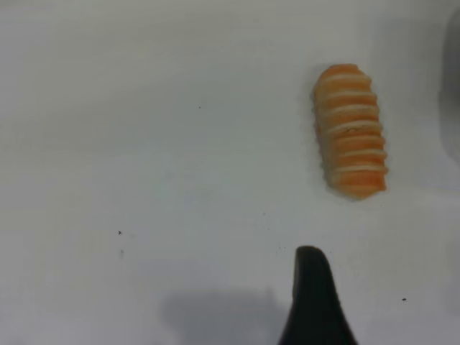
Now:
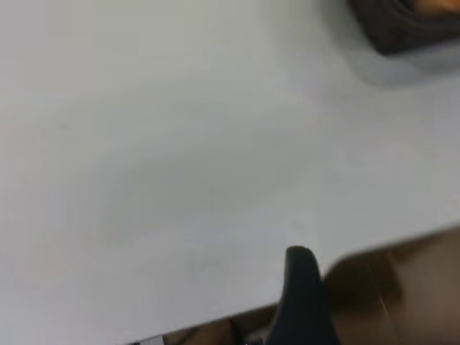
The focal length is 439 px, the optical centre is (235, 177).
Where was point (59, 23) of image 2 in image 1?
[122, 116]
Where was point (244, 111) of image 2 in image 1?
[310, 235]
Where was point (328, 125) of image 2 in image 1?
[402, 262]
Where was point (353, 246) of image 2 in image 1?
out of view
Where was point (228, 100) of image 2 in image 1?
[294, 220]
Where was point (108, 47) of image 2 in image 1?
[171, 147]
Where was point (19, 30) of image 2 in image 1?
[81, 122]
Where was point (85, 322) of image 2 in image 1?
out of view
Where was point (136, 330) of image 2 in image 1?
out of view
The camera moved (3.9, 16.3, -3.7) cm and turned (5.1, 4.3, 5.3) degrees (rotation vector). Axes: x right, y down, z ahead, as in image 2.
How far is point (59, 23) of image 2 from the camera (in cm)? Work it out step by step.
Match in image 1: (122, 116)
Lens distortion: small
Corrected for the turn = (122, 116) rotated by (-5.1, -4.3, -5.3) degrees = (84, 167)
Disparity in y = 167 - 23 = 144 px
Pixels from centre = 167 - 177 = -10 px
Depth = (focal length * move down - pixels from centre * move ahead) / disparity = (439 * 16.3 - (-10) * (-3.7)) / 144 = (7155.7 - 37) / 144 = 7118.7 / 144 = 49.4 cm
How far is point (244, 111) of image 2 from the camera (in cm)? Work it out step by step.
Match in image 1: (310, 235)
Lens distortion: small
Corrected for the turn = (310, 235) rotated by (-5.1, -4.3, -5.3) degrees = (284, 269)
Disparity in y = 269 - 111 = 158 px
Pixels from centre = 269 - 177 = 92 px
Depth = (focal length * move down - pixels from centre * move ahead) / disparity = (439 * 16.3 - 92 * (-3.7)) / 158 = (7155.7 - (-340.4)) / 158 = 7496.1 / 158 = 47.4 cm
